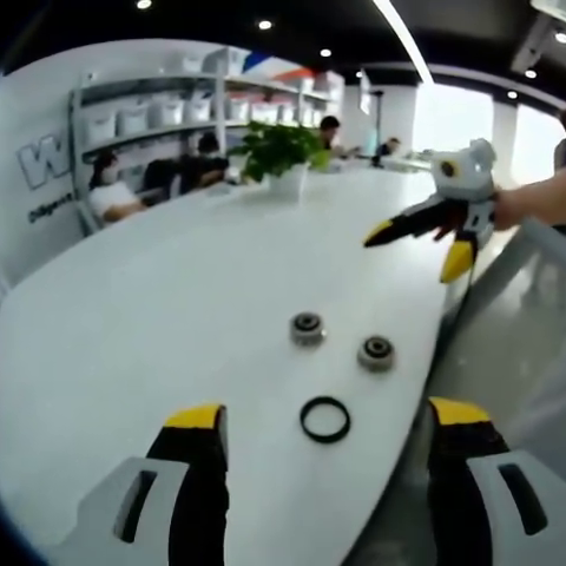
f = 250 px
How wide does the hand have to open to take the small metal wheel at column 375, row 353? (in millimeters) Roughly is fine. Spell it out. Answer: thirty-nine millimetres
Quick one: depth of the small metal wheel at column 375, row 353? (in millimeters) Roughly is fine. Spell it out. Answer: two hundred fifty-four millimetres
